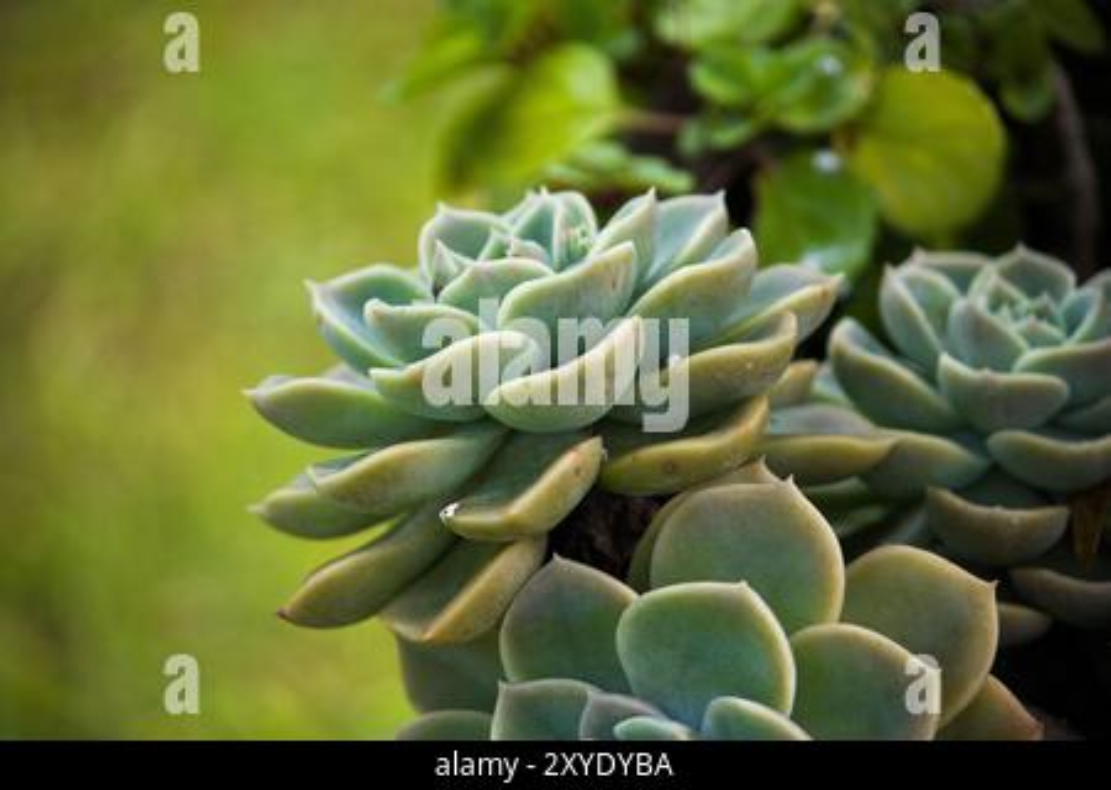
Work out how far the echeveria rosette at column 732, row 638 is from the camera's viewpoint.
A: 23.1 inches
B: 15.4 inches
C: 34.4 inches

B

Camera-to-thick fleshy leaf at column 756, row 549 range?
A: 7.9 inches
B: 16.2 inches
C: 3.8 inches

B

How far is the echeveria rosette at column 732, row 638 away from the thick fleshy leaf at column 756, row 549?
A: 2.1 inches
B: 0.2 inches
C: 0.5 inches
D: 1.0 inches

D

